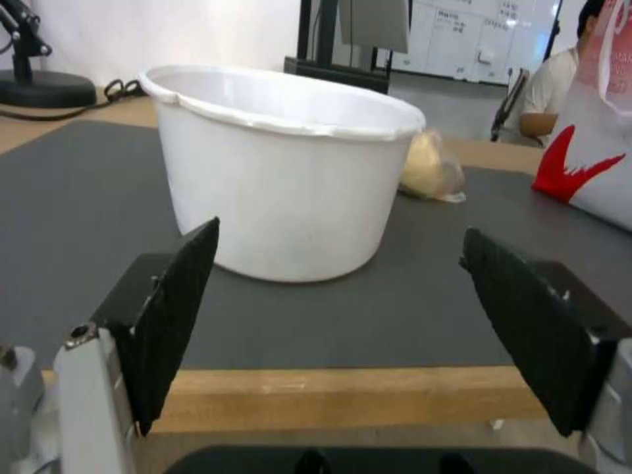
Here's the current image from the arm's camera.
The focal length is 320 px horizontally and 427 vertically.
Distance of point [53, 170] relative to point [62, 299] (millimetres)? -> 187 mm
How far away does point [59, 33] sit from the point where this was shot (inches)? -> 26.3 in
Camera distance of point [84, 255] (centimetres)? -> 21.6 cm
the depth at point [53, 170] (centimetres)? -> 30.9 cm
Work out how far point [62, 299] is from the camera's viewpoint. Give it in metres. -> 0.182 m
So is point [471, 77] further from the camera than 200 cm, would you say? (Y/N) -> Y
